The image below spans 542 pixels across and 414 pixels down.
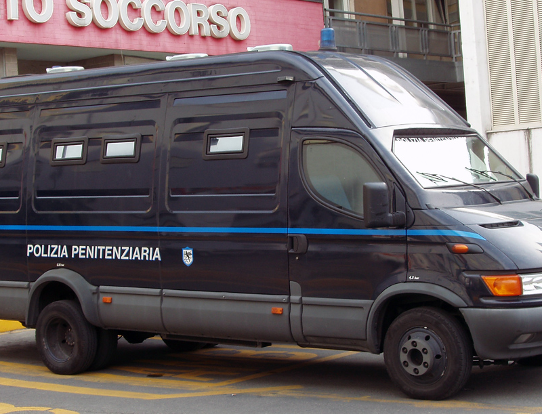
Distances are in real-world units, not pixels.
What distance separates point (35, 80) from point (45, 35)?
780cm

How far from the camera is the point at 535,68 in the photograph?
65.2 feet

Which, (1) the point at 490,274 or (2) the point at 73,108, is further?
(2) the point at 73,108

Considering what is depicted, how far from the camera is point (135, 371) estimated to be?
9.17m

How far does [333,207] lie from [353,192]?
211 mm

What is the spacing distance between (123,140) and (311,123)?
2.15 m

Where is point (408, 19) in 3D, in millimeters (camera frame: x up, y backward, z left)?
(5000, -24067, -3686)

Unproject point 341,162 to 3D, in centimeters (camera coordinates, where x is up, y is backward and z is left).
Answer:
(36, -745, -58)

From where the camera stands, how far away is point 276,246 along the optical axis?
7.69 metres

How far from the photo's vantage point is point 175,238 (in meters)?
8.31

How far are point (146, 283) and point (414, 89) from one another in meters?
3.07

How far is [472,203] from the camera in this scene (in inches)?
282

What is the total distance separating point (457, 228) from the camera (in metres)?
6.83

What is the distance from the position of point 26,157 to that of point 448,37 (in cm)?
1852

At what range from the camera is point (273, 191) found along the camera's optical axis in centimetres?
771

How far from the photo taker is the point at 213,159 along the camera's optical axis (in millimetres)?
8110

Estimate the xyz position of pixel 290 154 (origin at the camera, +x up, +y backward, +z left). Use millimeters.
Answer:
(448, -7660, -169)

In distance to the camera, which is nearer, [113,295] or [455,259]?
[455,259]

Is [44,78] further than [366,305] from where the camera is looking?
Yes

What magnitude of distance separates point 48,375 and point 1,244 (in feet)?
5.02

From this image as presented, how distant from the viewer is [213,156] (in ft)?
26.6
